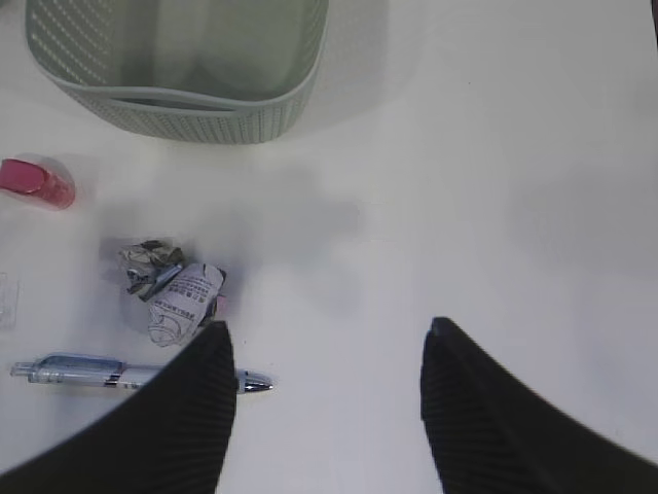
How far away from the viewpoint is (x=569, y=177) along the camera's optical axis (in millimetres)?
357

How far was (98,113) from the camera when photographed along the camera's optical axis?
0.29 m

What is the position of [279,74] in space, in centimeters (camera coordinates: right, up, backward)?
(-3.6, 10.7, -35.2)

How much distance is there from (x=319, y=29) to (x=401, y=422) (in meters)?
0.24

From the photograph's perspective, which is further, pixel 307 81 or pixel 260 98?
pixel 260 98

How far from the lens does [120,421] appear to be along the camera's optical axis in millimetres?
77

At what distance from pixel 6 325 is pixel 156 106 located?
0.16m

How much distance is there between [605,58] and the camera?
1.244ft

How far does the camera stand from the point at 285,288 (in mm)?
323

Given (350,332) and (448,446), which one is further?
(350,332)

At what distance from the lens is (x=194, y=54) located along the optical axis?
35.0 centimetres

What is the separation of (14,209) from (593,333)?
1.248ft

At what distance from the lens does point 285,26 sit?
0.36 metres

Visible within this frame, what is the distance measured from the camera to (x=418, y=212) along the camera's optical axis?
13.47 inches

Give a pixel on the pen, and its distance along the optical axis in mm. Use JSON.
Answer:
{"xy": [123, 373], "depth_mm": 297}

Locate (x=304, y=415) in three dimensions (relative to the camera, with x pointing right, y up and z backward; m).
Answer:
(-0.016, -0.114, -0.308)

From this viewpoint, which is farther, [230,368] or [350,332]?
[350,332]

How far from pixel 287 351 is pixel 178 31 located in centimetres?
23.1
